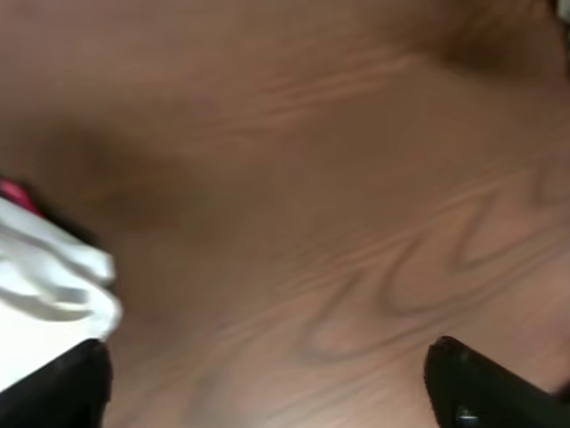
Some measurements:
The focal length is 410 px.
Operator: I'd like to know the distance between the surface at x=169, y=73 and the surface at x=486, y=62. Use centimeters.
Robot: 40.9cm
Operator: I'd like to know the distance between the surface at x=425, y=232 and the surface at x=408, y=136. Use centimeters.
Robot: 11.7cm
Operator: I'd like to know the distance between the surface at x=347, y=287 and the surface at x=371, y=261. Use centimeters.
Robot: 3.9cm
